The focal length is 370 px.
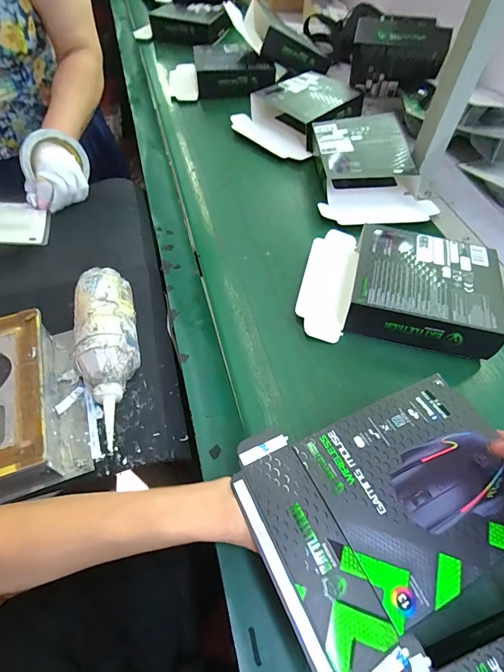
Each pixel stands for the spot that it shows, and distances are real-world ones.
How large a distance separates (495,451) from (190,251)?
46.4 centimetres

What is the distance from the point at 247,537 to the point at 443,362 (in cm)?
32.2

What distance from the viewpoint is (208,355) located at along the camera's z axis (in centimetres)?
46.7

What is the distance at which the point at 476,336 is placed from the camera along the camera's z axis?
43.4 cm

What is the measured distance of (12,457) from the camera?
1.146 ft

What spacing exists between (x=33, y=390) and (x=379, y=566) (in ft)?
1.20

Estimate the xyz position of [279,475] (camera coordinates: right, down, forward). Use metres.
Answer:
(0.025, 0.125, 0.331)

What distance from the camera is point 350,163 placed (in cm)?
61.5

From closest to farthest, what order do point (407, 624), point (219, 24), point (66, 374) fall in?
point (407, 624) → point (66, 374) → point (219, 24)

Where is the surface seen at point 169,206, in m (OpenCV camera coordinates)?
(-0.143, -0.227, 0.642)

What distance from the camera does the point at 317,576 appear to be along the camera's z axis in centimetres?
28.7

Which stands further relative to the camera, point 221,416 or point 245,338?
point 245,338

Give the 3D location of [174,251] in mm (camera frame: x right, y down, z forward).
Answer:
(-120, -130, 568)

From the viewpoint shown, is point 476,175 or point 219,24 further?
point 219,24

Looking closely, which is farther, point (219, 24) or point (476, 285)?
point (219, 24)

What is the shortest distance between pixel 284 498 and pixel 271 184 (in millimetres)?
575

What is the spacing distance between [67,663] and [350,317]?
0.48 m

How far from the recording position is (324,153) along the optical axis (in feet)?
2.10

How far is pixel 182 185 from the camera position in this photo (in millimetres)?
672

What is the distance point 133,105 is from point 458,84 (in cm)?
66.0

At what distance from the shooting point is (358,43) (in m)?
0.70

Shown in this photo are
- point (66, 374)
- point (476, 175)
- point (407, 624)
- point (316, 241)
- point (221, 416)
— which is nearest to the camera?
point (407, 624)

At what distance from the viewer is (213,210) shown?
63.7cm
